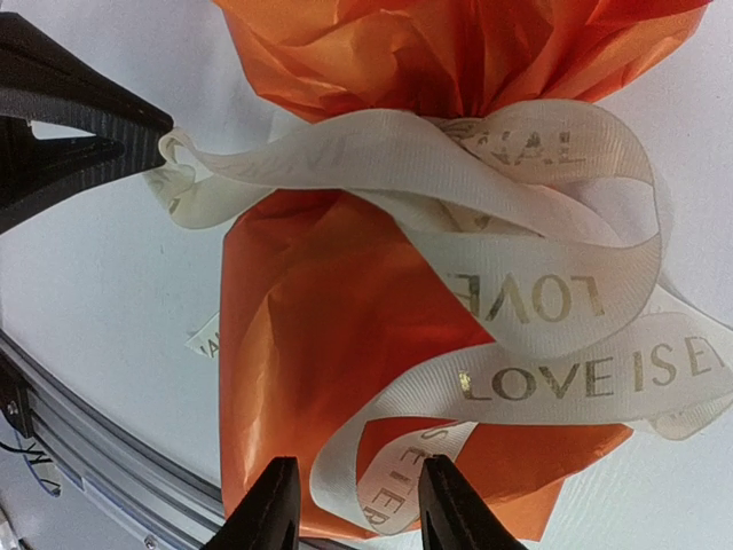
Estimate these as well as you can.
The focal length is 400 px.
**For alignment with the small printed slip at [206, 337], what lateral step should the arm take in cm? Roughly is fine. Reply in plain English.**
For the small printed slip at [206, 337]: 8 cm to the left.

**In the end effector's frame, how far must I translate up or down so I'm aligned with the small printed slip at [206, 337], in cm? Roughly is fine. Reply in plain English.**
The up/down offset of the small printed slip at [206, 337] from the tool axis, in the gripper's frame, is 3 cm down.

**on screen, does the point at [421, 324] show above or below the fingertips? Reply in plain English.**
In the image, the point at [421, 324] is above the fingertips.

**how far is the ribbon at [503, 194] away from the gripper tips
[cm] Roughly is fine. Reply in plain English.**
It's 8 cm.

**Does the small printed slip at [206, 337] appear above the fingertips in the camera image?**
Yes.

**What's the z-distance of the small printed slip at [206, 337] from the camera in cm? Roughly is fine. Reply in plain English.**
The camera is 19 cm from the small printed slip at [206, 337].

